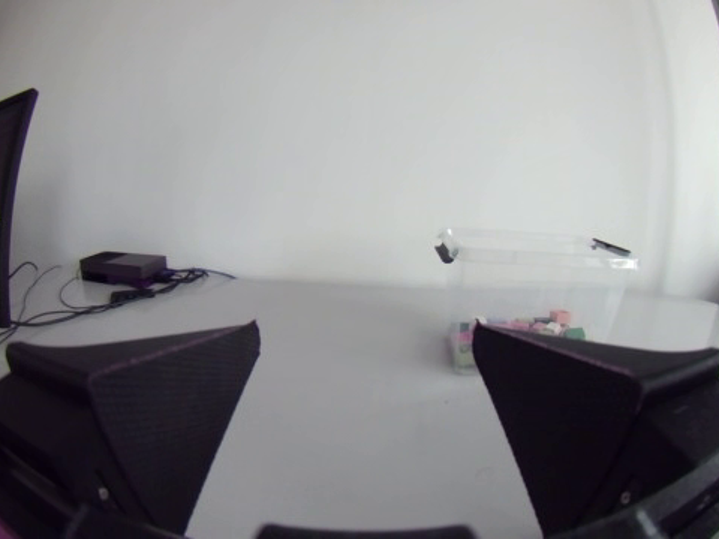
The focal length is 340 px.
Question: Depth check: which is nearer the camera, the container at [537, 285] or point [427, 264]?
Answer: the container at [537, 285]

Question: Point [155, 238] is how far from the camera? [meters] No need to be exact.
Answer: 0.82 m

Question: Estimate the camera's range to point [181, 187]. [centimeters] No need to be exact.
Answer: 78 cm

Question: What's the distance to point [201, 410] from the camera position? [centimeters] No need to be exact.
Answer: 7 cm

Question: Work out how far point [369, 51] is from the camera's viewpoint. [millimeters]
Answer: 678 mm

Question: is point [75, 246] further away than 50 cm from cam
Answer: yep

